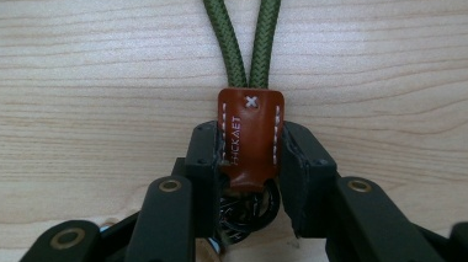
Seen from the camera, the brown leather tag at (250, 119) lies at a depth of 8.2 cm.
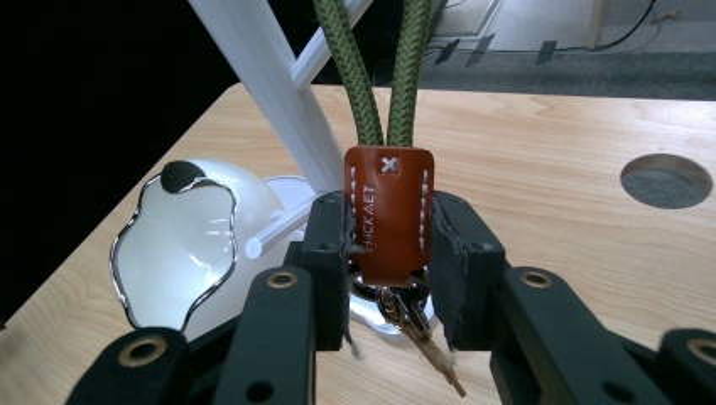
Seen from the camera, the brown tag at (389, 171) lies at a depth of 8.7 cm.
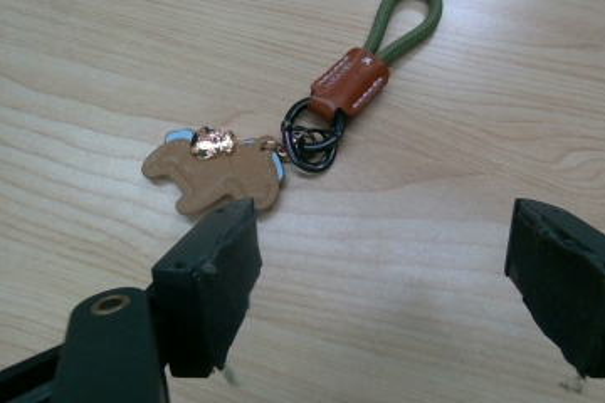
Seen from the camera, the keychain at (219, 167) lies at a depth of 15.2 cm.
